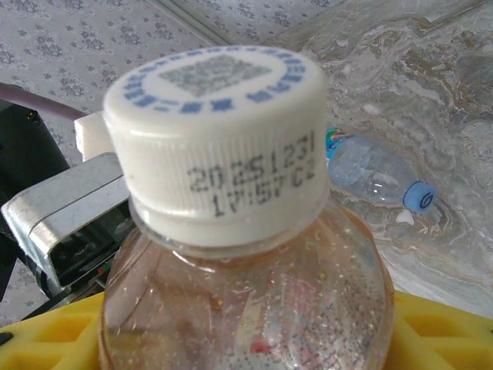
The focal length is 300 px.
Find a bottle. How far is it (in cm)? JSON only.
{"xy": [365, 169], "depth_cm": 35.9}
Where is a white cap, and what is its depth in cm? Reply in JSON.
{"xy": [216, 129], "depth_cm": 4.8}
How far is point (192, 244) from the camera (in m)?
0.06
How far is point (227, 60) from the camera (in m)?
0.07
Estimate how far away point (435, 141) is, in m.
0.36
